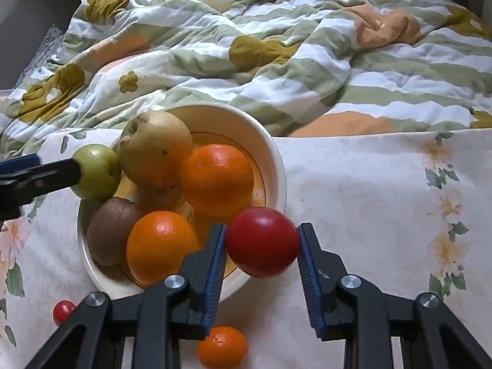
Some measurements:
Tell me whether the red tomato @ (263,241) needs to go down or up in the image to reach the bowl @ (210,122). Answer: up
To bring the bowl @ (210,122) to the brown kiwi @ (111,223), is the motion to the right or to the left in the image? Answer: left
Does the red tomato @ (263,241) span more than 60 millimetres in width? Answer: No
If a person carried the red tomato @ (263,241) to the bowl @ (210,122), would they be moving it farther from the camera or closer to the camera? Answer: farther
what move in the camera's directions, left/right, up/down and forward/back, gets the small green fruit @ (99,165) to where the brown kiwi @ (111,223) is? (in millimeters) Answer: right: 17, down: 48, back: 10
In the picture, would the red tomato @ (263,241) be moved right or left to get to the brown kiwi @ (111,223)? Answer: left
